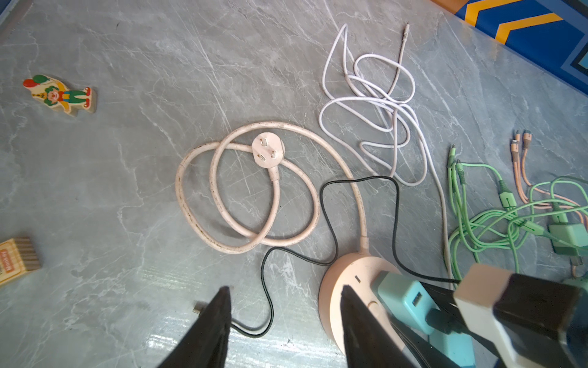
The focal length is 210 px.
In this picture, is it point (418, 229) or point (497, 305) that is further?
point (418, 229)

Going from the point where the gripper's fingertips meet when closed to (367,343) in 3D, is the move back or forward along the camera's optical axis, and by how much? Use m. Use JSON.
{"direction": "back", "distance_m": 0.028}

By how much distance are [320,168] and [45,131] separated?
0.286 meters

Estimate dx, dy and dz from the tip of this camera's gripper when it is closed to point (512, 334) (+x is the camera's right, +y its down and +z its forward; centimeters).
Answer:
(11.7, 2.3, 1.2)

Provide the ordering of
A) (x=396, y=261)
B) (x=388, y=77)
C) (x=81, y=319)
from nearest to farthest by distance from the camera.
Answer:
(x=81, y=319) < (x=396, y=261) < (x=388, y=77)

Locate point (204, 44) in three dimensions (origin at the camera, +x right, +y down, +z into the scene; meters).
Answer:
(-0.101, -0.157, 0.255)

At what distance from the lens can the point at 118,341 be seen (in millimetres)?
185

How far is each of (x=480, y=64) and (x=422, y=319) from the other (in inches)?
17.47

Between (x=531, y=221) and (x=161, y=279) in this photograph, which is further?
(x=531, y=221)

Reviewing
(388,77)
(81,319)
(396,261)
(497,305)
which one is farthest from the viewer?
(388,77)

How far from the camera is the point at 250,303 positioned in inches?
8.53

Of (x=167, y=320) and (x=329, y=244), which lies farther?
(x=329, y=244)

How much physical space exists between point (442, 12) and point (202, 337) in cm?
56.1

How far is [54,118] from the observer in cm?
20.3

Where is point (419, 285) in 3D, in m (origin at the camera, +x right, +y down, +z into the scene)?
(0.118, 0.087, 0.184)

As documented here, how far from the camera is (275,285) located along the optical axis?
0.225 metres

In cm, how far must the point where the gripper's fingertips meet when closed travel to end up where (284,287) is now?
14.6

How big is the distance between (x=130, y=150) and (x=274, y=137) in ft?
0.490

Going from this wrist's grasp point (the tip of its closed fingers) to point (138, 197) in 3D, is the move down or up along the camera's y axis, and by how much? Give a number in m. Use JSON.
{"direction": "up", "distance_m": 0.034}

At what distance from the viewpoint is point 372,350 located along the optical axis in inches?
2.45

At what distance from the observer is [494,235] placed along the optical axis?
1.035 feet

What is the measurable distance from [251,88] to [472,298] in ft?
0.881

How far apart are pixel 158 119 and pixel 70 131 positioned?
0.079m

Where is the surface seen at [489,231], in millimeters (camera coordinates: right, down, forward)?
(310, 74, 314)

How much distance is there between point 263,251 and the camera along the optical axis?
0.228 m

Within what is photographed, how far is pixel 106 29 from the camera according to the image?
0.230 m

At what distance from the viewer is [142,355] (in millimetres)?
187
